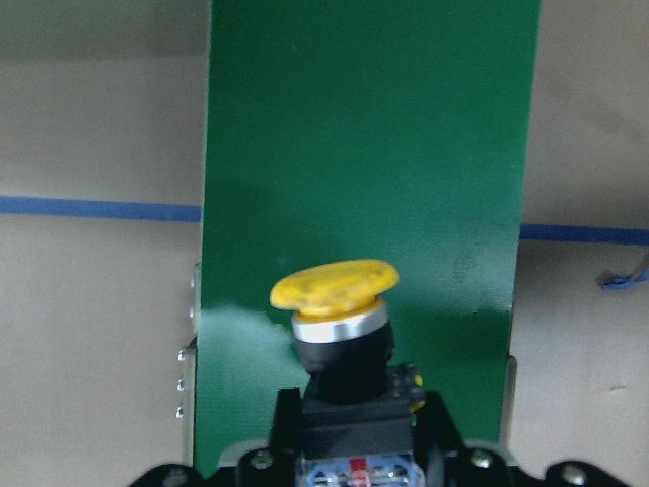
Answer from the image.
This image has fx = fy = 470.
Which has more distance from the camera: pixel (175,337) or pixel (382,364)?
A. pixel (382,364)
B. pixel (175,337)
B. pixel (175,337)
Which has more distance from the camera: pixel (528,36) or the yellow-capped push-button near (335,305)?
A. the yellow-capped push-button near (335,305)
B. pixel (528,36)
B. pixel (528,36)
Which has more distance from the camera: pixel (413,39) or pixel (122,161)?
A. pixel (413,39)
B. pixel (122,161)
B. pixel (122,161)
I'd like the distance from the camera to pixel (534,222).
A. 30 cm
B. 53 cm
A. 30 cm
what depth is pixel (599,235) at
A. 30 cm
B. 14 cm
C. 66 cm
A. 30 cm
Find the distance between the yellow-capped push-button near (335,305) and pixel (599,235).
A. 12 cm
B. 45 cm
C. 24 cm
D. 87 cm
C. 24 cm
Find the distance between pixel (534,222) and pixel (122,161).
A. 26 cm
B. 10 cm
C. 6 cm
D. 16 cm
A. 26 cm
